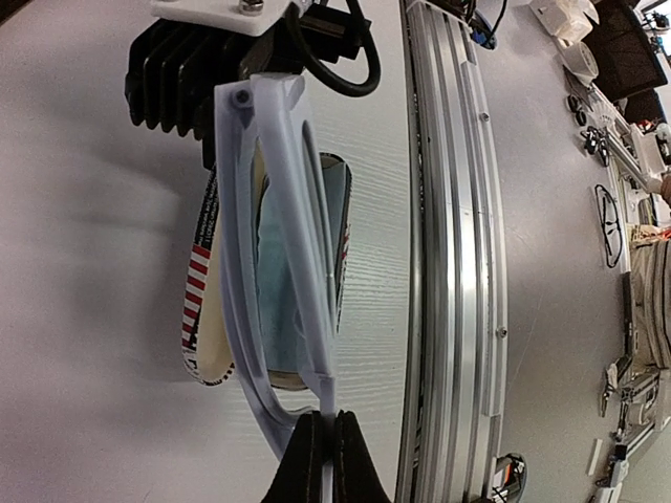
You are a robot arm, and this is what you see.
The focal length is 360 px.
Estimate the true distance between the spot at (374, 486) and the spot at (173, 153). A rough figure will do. 9 inches
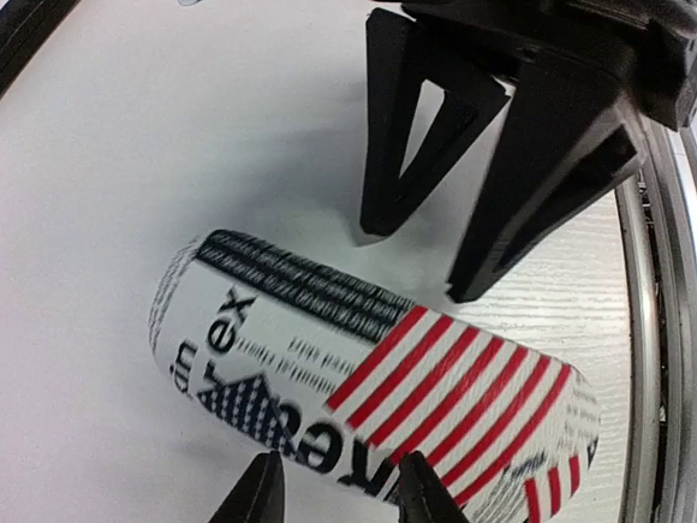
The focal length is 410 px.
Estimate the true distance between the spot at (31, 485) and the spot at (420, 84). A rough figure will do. 10 inches
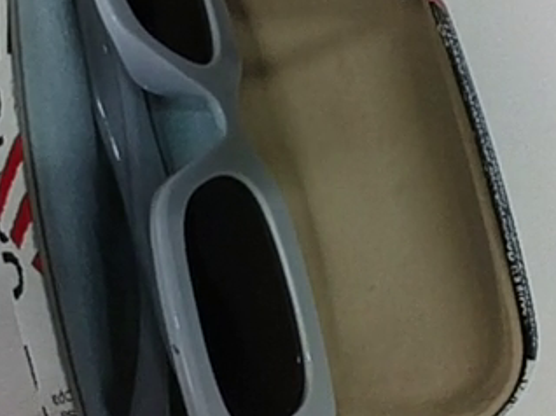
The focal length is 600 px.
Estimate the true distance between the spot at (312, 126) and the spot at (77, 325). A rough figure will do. 3 inches
